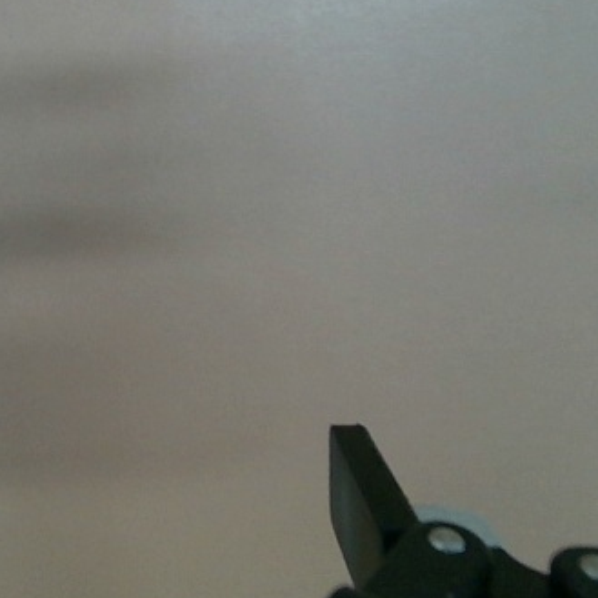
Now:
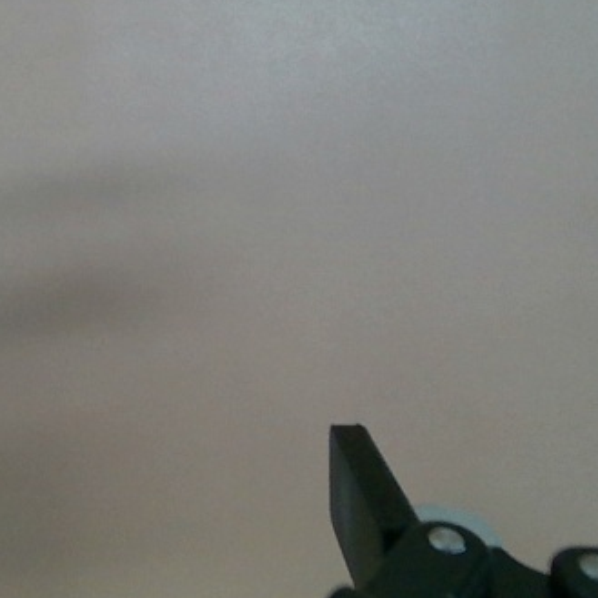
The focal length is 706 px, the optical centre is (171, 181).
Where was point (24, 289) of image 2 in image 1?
[82, 341]
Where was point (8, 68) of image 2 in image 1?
[78, 90]
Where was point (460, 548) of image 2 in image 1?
on the gripper
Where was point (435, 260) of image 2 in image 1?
[559, 342]
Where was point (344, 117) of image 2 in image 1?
[472, 173]
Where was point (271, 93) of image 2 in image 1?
[389, 140]
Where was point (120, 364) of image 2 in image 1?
[186, 429]
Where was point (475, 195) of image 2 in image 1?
out of view
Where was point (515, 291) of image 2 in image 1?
out of view
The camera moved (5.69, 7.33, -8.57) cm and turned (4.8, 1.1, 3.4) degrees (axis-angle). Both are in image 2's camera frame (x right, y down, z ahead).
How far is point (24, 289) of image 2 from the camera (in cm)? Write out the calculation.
Same point in image 1: (82, 341)
Lens distortion: small
With the camera's turn undone = (82, 341) rotated by (-4.8, -1.1, -3.4) degrees = (78, 411)
Parallax in y = 411 - 289 = 122 px
Pixels from centre = 411 - 181 = 230 px
Depth = (focal length * move down - pixels from centre * move ahead) / parallax = (706 * 7.33 - 230 * (-8.57)) / 122 = (5174.98 - (-1971.1)) / 122 = 7146.08 / 122 = 58.6 cm
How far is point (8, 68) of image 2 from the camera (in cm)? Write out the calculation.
Same point in image 1: (78, 90)
Lens distortion: small
With the camera's turn undone = (78, 90) rotated by (-4.8, -1.1, -3.4) degrees = (61, 155)
Parallax in y = 155 - 68 = 87 px
Pixels from centre = 155 - 181 = -26 px
Depth = (focal length * move down - pixels from centre * move ahead) / parallax = (706 * 7.33 - (-26) * (-8.57)) / 87 = (5174.98 - 222.82) / 87 = 4952.16 / 87 = 56.9 cm
